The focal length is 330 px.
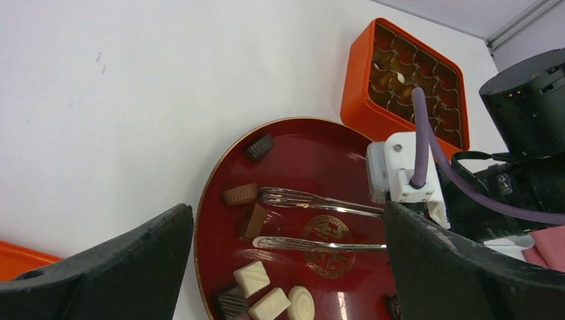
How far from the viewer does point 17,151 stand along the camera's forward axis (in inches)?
11.09

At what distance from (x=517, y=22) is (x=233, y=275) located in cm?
86.9

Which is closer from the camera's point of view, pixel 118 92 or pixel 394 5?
pixel 118 92

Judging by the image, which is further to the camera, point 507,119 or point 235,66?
point 235,66

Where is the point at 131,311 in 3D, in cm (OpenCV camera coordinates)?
(-4.2, 4.2, 9.1)

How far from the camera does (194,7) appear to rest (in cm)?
43.3

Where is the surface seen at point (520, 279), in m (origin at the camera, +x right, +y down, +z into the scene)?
(0.047, 0.024, 0.063)

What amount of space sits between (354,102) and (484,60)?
48.6 centimetres

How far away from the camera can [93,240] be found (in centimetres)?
27.6

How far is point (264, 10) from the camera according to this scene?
1.599 feet

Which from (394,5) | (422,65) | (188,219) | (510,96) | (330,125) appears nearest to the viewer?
(188,219)

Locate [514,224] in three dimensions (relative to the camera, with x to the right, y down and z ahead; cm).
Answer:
(17.5, 4.9, 24.1)

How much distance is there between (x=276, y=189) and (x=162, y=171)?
11.5 centimetres

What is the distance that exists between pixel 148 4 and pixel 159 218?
36.8 centimetres

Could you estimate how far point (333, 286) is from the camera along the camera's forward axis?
0.344 meters

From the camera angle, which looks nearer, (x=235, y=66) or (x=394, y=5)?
(x=235, y=66)

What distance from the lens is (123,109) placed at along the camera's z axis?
33.5 centimetres

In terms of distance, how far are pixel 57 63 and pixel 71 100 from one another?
43 mm

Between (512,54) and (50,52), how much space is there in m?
0.921

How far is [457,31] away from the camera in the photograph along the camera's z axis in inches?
28.43

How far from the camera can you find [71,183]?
288mm

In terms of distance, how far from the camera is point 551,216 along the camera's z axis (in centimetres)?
21.5

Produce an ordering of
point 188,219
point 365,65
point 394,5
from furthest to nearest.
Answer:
point 394,5, point 365,65, point 188,219
